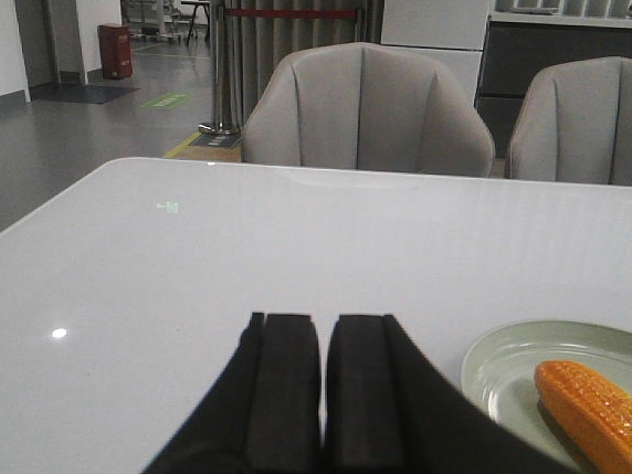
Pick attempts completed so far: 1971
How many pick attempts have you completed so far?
1971 pick attempts
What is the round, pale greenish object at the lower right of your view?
A plate
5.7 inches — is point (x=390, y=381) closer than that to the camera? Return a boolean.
true
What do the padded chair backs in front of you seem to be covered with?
Fabric or soft leather
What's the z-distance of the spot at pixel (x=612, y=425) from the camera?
~12.2 inches
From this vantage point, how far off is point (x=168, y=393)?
~15.2 inches
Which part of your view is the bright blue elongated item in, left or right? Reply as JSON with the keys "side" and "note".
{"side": "right", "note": "The elongated item is orange, not bright blue."}
